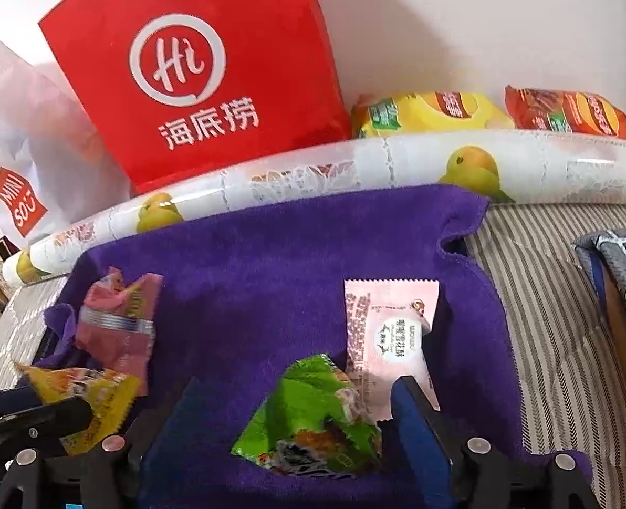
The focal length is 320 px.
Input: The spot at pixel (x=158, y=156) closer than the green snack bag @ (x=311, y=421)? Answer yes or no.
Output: No
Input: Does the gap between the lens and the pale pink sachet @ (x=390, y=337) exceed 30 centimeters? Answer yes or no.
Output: No
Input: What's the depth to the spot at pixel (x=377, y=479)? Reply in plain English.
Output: In this image, the depth of the spot at pixel (x=377, y=479) is roughly 12.0 centimeters.
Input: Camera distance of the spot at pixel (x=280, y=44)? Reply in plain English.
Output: Measured from the camera, the spot at pixel (x=280, y=44) is 20.4 centimeters away.
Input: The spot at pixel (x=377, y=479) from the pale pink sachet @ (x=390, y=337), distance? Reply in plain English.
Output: As the crow flies, the spot at pixel (x=377, y=479) to the pale pink sachet @ (x=390, y=337) is 7.0 centimeters.
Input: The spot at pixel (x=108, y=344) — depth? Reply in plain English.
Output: From where the picture was taken, the spot at pixel (x=108, y=344) is about 17.3 centimeters away.
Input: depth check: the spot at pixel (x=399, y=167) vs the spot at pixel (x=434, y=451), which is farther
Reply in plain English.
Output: Between the spot at pixel (x=399, y=167) and the spot at pixel (x=434, y=451), the more distant from the lens is the spot at pixel (x=399, y=167).
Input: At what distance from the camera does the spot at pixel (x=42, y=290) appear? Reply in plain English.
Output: By my estimate, the spot at pixel (x=42, y=290) is 31.7 centimeters from the camera.
